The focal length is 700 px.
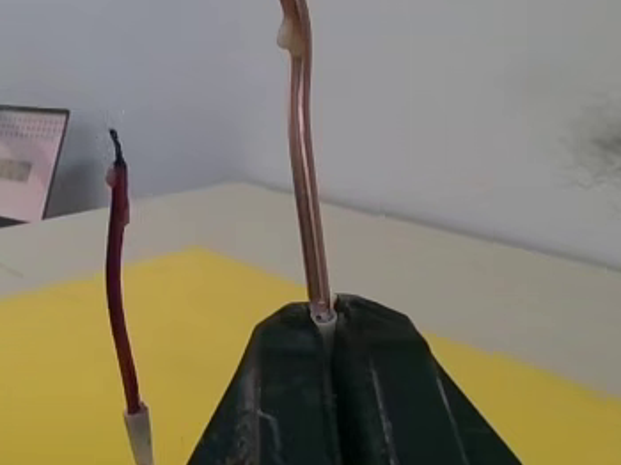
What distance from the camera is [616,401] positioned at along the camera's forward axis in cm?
36.4

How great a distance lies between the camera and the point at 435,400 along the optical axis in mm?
72

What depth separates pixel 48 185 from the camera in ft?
3.736

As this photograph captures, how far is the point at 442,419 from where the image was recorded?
70 millimetres

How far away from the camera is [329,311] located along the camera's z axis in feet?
0.298

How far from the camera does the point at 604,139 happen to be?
61.9 cm

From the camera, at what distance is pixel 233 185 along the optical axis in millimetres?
890

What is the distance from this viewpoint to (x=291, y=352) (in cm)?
7.9

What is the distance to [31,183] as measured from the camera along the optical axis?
3.835ft
